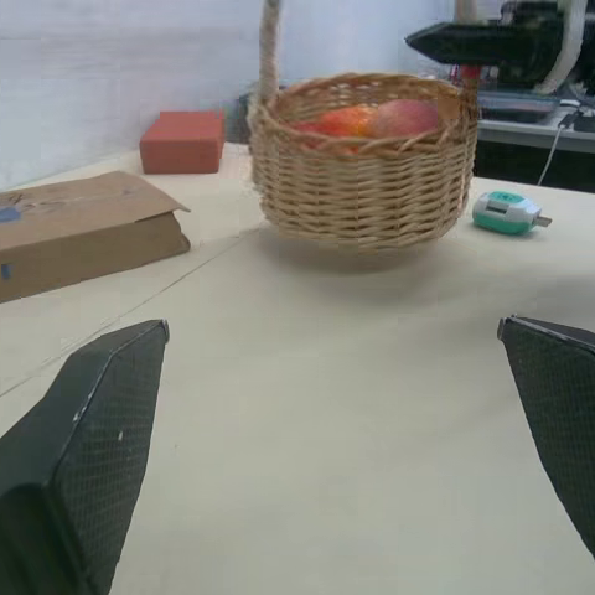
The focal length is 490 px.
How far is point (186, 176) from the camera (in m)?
0.746
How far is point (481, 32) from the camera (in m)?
0.323
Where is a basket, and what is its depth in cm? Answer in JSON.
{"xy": [366, 186], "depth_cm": 37.3}
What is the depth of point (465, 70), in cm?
35.0
